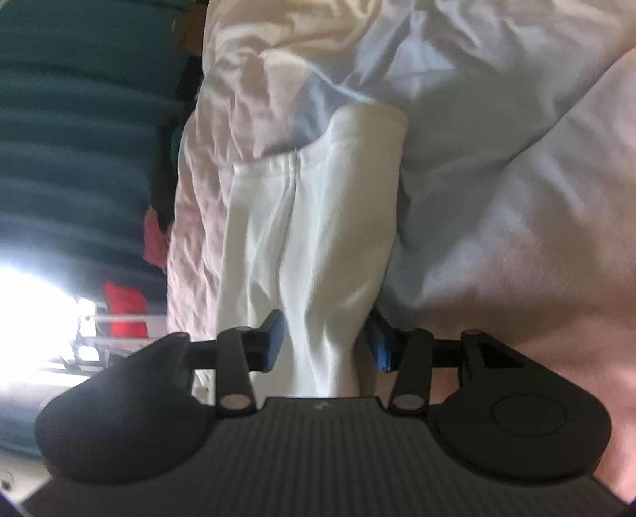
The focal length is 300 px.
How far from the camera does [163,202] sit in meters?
1.080

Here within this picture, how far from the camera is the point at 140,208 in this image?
127.6 centimetres

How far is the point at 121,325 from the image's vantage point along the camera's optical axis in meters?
1.040

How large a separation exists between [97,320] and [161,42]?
4.601ft

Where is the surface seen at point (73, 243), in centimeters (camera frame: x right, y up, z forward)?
(-124.7, 3.3, 108.2)

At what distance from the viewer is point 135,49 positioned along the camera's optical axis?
102.4 centimetres

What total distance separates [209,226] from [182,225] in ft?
0.330

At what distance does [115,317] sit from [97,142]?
2.750 feet

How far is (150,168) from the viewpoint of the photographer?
4.120 feet

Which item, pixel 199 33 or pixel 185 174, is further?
pixel 199 33

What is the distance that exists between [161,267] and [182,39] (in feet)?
3.551

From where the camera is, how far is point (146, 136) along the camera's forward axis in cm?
119.8

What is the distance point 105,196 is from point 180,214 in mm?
1138

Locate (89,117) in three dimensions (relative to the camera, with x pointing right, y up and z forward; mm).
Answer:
(-1135, 645, 983)

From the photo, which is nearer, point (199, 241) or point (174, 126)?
point (199, 241)

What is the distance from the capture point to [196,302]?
0.375m

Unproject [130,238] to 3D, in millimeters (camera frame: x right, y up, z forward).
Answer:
(-980, 60, 1274)

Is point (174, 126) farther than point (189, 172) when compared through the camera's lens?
Yes

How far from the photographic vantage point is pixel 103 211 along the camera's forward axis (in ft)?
3.798

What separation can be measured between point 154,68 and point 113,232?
0.863 m

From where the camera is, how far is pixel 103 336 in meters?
0.877
